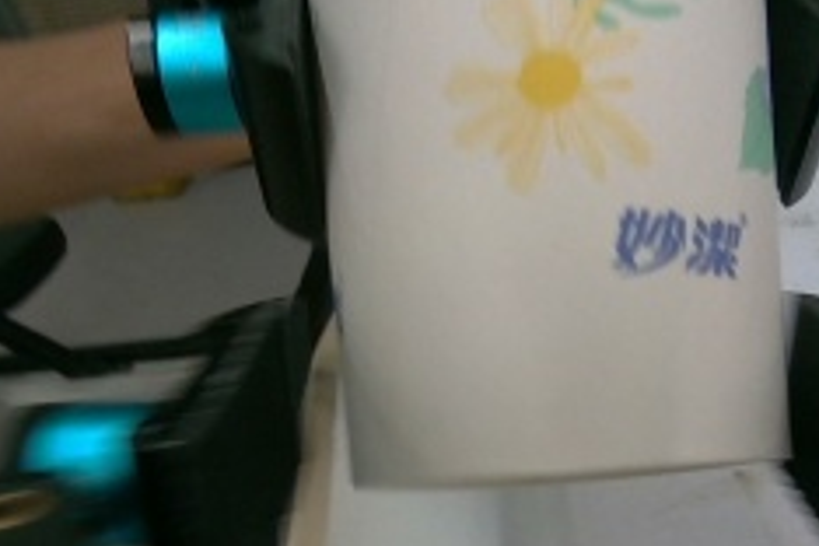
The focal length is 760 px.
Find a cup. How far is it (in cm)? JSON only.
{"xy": [554, 201], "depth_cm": 7.7}
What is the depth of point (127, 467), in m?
0.075
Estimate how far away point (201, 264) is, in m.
1.786
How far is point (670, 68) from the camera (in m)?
0.078
